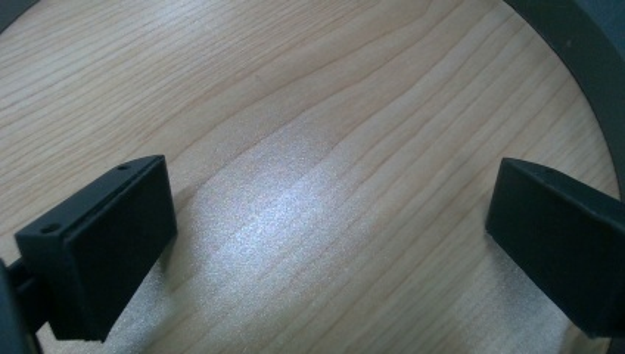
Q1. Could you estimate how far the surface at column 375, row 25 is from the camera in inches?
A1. 5.1

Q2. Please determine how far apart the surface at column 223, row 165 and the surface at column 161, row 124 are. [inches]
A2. 1.1

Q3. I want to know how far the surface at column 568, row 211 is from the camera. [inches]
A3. 2.6

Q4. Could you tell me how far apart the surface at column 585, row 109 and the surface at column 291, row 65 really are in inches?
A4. 4.4

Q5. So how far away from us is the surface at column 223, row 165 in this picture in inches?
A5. 4.1

